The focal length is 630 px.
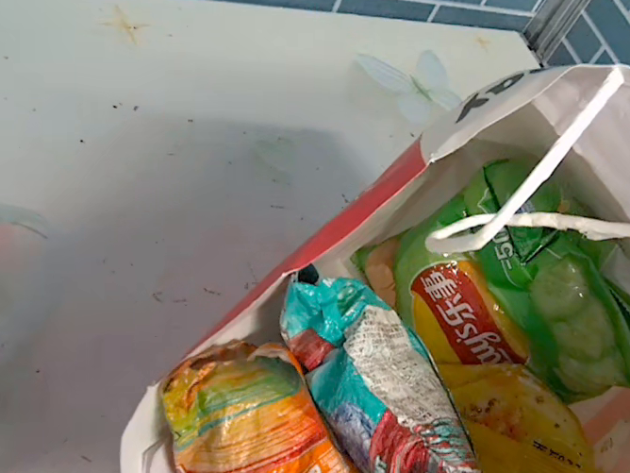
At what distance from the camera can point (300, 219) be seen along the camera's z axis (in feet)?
1.556

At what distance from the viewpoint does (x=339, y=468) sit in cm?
22.7

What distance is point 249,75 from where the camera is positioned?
1.767 ft

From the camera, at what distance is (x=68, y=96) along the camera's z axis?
1.535 ft

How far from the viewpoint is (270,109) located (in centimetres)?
52.6

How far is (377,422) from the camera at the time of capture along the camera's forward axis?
24.0 cm

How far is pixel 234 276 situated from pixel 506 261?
196mm

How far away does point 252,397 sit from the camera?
229 mm

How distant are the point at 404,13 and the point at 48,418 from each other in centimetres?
52.7

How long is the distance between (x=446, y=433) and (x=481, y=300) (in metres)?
0.075

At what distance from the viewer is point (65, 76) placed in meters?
0.476

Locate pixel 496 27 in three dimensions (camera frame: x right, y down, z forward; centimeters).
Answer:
(23.2, -24.3, 78.6)

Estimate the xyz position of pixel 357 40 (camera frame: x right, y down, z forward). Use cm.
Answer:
(4.7, -17.1, 62.3)

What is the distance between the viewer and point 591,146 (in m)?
0.193

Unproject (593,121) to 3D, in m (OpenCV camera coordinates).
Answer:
(0.088, -0.034, 0.187)
